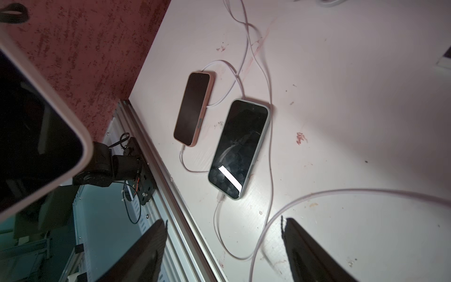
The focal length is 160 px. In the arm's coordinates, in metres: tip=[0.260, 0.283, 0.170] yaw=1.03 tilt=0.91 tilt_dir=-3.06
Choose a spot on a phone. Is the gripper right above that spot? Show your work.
Phone: at (246, 123)
Where the gripper would land: (290, 201)
Offset right in the picture ≈ -0.056 m
Offset up in the picture ≈ 0.109 m
Picture right, in the arm's axes = (cos(yaw), sin(yaw)) = (cos(1.03), sin(1.03)) = (0.515, 0.857)
Picture up, in the arm's axes = (-sin(yaw), cos(yaw)) = (-0.857, 0.515)
Move = offset right · picture right + offset up · picture up = -0.056 · (0.515, 0.857) + 0.109 · (-0.857, 0.515) = (-0.122, 0.008) m
New position = tip + move = (0.260, 0.283) + (-0.122, 0.008) = (0.138, 0.291) m
Length of the move = √((-0.122)² + 0.008²) = 0.122 m
Lined up (within 0.02 m)? 0.122 ≥ 0.02, so no
